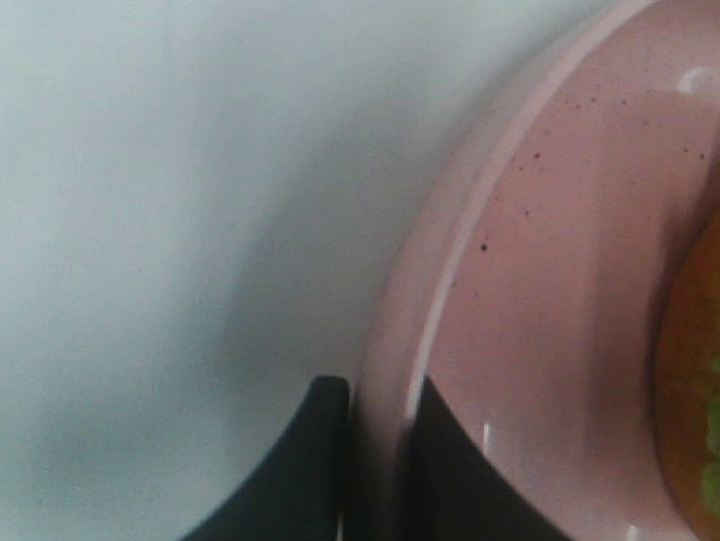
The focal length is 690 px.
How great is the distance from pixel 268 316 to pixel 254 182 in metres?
0.026

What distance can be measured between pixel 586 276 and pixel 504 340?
0.086 feet

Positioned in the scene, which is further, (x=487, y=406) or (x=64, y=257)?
(x=487, y=406)

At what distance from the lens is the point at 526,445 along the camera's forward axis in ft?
0.483

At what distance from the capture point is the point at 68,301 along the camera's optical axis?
11.9 cm

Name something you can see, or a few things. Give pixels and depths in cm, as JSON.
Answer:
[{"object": "pink plate", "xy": [575, 258], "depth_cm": 15.0}]

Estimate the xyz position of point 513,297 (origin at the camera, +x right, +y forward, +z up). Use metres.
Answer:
(0.032, 0.143, -0.006)

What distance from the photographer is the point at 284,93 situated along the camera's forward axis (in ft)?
0.425

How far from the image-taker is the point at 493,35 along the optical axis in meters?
0.149

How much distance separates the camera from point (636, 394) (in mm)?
162

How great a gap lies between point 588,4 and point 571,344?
78 mm

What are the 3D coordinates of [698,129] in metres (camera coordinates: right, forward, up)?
(0.079, 0.161, 0.033)

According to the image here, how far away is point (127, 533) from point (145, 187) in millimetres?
61

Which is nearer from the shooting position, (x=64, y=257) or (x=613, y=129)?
(x=64, y=257)

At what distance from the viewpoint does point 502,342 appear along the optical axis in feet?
0.466

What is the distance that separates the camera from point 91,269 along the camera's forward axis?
0.394 ft

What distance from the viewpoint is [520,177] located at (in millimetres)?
139
